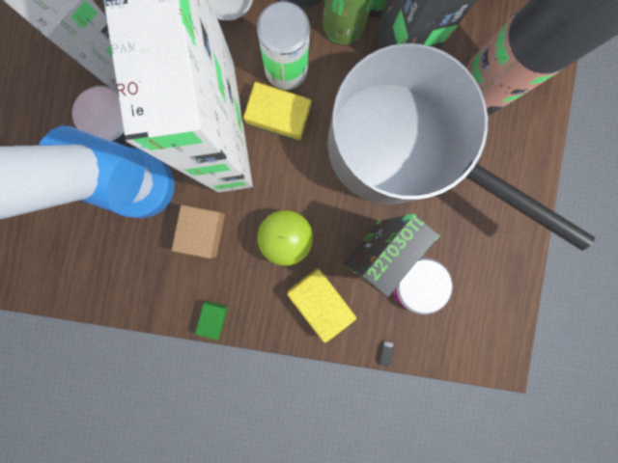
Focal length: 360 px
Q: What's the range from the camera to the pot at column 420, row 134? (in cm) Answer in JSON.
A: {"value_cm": 57.6}
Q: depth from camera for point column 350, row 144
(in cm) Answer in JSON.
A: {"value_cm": 57.2}
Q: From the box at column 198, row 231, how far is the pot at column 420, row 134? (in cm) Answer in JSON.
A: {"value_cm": 37.6}
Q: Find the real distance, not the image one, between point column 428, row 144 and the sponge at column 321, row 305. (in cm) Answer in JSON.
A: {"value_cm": 30.5}
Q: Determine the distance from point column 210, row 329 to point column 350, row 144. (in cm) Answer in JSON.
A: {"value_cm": 35.6}
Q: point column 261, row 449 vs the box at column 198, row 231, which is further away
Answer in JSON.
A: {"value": "point column 261, row 449"}
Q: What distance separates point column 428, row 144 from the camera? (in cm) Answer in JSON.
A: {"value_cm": 57.6}
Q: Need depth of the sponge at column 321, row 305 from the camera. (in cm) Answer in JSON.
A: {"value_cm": 53.2}
